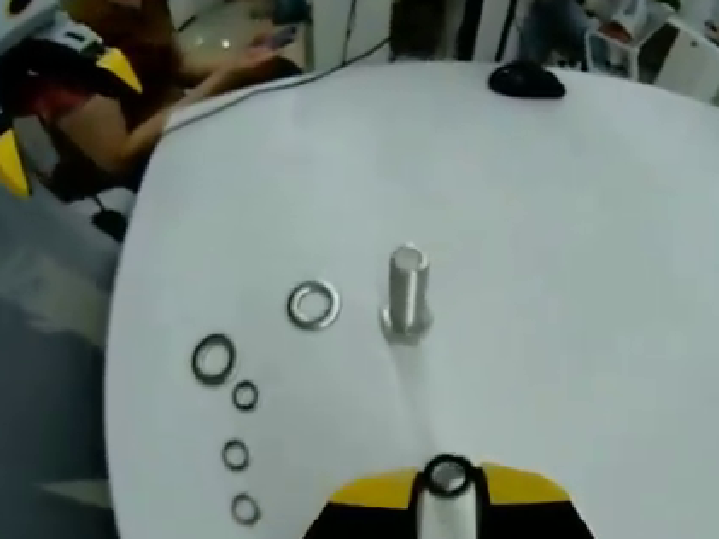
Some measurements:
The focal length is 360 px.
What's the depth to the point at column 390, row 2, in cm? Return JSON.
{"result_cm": 152.1}

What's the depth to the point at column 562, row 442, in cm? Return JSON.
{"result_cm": 16.9}

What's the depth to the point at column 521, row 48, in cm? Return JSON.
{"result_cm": 160.1}

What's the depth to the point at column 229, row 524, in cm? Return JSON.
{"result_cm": 16.0}

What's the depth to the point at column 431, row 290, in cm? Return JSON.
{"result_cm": 23.7}

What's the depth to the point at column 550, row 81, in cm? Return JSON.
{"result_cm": 38.5}

